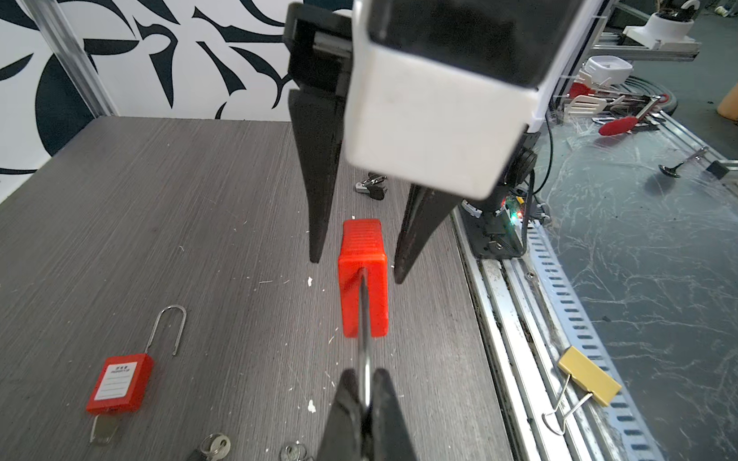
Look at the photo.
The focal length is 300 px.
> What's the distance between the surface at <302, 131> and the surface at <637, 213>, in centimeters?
about 59.7 cm
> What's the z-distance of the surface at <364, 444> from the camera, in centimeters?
about 7.0 cm
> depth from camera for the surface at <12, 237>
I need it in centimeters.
about 42.0 cm
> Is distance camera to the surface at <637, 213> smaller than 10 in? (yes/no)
no
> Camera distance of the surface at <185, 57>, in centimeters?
about 61.0 cm
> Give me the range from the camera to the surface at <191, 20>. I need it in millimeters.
about 563 mm
